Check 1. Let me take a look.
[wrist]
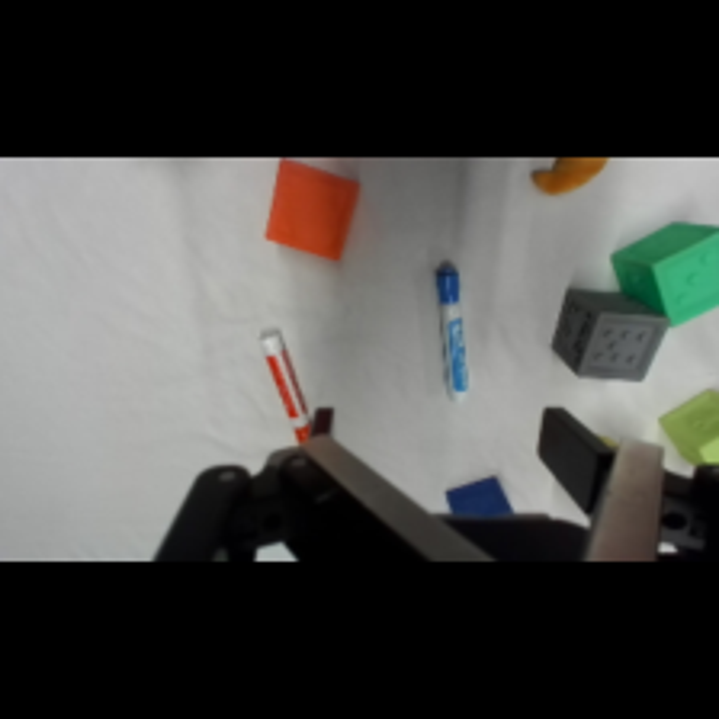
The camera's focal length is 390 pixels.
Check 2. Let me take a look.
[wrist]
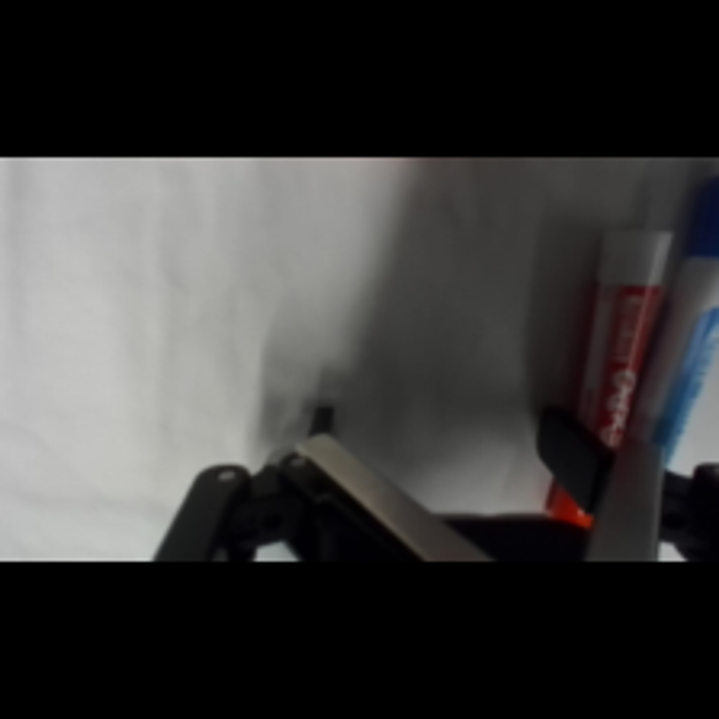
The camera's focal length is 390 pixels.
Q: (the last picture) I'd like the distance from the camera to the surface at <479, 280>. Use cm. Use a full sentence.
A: The distance between the lens and the surface at <479, 280> is 13.7 cm.
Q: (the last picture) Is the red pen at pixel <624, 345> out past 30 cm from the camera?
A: no
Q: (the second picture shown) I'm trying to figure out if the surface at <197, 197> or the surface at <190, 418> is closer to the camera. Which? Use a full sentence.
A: Out of the surface at <197, 197> and the surface at <190, 418>, closest to the camera is the surface at <197, 197>.
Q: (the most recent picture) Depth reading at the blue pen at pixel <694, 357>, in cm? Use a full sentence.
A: Along the camera's viewing axis, the blue pen at pixel <694, 357> is 13.4 cm out.
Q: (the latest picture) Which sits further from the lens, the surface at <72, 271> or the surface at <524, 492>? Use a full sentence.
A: Of the surface at <524, 492> and the surface at <72, 271>, the more remote from the camera is the surface at <524, 492>.
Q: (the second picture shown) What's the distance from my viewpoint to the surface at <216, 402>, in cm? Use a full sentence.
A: Relative to the camera, the surface at <216, 402> sits at a depth of 15.5 cm.
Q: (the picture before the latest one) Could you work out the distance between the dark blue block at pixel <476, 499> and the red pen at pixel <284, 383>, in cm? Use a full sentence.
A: Between the dark blue block at pixel <476, 499> and the red pen at pixel <284, 383>, the distance is 22.4 cm.
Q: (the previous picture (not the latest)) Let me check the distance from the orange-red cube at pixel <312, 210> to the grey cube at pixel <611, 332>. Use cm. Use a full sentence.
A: Measured point to point, the orange-red cube at pixel <312, 210> and the grey cube at pixel <611, 332> are 23.4 cm apart.
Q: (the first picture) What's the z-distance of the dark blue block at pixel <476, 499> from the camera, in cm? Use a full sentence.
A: The dark blue block at pixel <476, 499> lies at roughly 39.0 cm from the camera.
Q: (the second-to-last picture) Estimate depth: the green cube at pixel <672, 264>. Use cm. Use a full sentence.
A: The range from the camera to the green cube at pixel <672, 264> is 26.9 cm.
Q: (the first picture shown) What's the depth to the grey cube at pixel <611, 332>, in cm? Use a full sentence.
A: The picture puts the grey cube at pixel <611, 332> at a depth of 28.7 cm.
